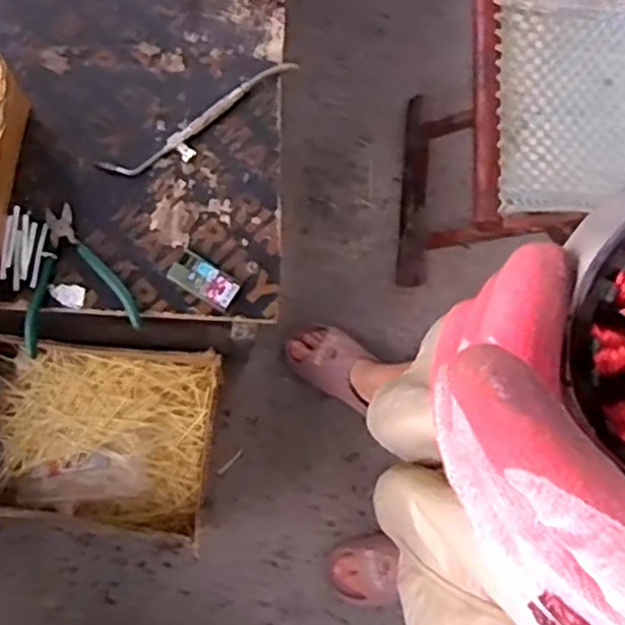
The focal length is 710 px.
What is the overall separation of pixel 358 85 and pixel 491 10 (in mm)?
413

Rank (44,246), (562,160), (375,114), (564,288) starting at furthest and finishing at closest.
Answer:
(375,114)
(562,160)
(44,246)
(564,288)

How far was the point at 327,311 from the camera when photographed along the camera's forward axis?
128.7cm

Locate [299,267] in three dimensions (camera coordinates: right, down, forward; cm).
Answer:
(-3.2, -8.2, 127.6)

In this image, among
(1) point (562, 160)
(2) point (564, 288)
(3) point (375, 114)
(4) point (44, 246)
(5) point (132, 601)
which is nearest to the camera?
(2) point (564, 288)

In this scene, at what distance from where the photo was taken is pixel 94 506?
3.292ft

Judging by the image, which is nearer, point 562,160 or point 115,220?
point 115,220

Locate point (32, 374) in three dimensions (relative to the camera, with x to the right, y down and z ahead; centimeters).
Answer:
(-41.4, 9.0, 99.9)

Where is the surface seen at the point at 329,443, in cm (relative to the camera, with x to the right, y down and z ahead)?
(2.0, 22.6, 127.6)

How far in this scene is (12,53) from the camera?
718mm

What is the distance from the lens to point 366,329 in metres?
1.306

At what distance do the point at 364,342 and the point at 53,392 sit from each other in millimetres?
556

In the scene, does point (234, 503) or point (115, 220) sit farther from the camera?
point (234, 503)

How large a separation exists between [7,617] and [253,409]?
1.774ft

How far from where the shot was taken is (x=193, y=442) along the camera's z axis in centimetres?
102.6

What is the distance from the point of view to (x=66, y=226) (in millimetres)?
678

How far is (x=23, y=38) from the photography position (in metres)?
0.722

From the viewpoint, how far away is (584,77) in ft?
3.270

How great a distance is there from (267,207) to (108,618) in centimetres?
84.4

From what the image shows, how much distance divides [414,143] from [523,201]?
437mm

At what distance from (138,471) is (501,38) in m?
0.770

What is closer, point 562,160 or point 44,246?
point 44,246

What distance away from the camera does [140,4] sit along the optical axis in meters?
0.747
